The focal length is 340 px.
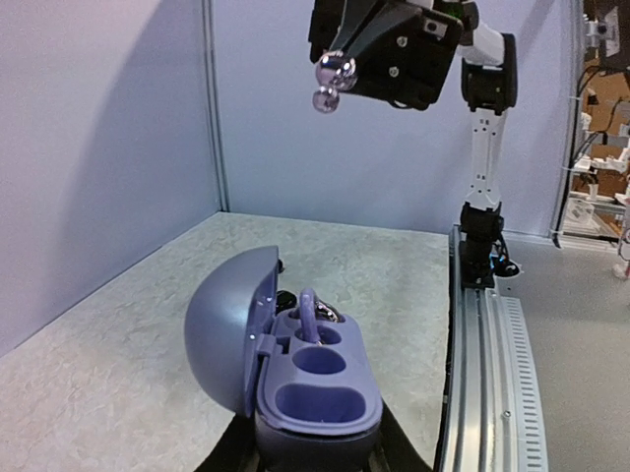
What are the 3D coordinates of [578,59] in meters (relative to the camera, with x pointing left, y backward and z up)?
(-0.642, -0.557, 0.415)

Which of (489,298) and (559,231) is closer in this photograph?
(489,298)

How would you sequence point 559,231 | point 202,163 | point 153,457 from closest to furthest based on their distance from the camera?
point 153,457
point 559,231
point 202,163

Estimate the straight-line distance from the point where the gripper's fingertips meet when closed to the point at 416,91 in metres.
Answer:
0.195

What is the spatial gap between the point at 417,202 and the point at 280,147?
0.427 meters

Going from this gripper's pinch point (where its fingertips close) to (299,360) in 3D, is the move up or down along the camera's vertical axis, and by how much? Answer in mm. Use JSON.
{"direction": "up", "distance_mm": 21}

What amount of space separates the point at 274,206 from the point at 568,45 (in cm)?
96.6

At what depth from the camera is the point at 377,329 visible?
514mm

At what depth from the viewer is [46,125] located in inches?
19.38

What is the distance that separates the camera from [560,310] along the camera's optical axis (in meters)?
0.497

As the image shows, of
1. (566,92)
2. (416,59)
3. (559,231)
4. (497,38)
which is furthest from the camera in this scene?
(559,231)

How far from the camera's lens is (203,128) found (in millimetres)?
967

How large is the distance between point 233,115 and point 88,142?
484mm

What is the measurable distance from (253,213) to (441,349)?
2.566 ft

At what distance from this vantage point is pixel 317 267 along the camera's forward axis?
70.4 cm

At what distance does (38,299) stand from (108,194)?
0.286 metres

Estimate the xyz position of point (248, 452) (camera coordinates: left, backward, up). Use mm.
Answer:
(15, -65, -51)

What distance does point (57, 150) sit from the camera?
527 millimetres

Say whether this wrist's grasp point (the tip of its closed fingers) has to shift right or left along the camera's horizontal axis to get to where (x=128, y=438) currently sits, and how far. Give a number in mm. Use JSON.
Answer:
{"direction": "left", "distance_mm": 229}

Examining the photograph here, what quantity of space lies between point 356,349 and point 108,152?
77.1 cm

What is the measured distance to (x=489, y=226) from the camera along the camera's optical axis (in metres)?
0.581

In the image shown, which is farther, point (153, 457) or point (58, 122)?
point (58, 122)

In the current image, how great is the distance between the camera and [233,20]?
0.853m

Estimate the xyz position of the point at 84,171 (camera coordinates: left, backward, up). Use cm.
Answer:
(48.8, -59.7, 12.8)

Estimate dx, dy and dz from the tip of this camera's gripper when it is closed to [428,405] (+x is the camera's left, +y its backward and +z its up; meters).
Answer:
(-0.146, -0.273, -0.166)

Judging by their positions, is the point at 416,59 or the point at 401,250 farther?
the point at 401,250

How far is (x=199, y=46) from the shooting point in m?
0.876
